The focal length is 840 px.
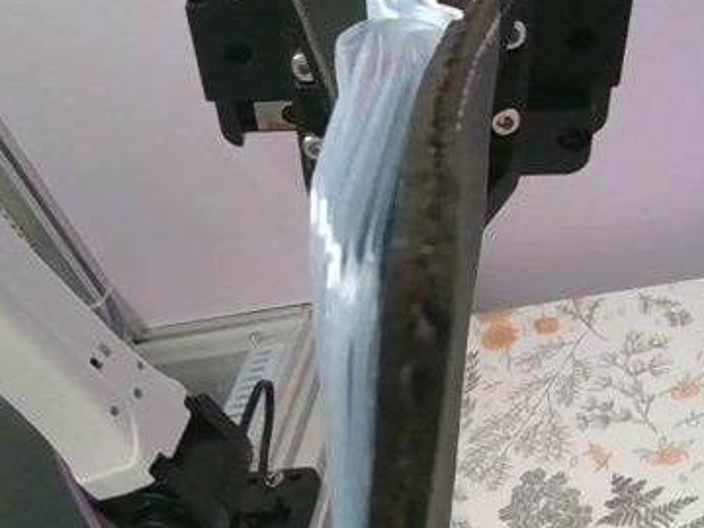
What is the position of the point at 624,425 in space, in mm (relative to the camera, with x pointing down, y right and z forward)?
(108, 183, 553)

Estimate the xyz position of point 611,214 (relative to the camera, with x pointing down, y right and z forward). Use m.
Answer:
(-0.039, 0.207, 0.665)

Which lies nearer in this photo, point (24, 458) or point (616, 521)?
point (616, 521)

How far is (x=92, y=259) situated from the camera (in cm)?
84.0

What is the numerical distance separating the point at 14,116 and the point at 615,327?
21.41 inches

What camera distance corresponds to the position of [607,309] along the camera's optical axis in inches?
25.64

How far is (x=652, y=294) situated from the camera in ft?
2.118

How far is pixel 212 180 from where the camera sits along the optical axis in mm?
751

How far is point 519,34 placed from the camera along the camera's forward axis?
17.5 cm

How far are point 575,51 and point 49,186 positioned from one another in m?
0.688

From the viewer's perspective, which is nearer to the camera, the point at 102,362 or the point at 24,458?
the point at 102,362

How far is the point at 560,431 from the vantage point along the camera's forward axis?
0.570m

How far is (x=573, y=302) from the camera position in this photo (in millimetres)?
675

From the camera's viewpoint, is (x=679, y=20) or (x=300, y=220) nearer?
(x=679, y=20)

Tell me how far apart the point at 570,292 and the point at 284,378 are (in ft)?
0.849

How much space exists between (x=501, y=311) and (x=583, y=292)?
7.8 cm

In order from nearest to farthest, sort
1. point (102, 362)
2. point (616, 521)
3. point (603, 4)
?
point (603, 4) < point (102, 362) < point (616, 521)

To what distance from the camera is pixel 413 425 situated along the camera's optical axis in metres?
0.066

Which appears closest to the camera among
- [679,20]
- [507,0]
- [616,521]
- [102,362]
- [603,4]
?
[507,0]

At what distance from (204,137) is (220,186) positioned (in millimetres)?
49

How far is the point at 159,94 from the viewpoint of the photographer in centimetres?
70.7

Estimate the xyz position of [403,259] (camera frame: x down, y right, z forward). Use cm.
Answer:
(0.0, 0.4, 6.5)

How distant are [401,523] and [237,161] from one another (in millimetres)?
682
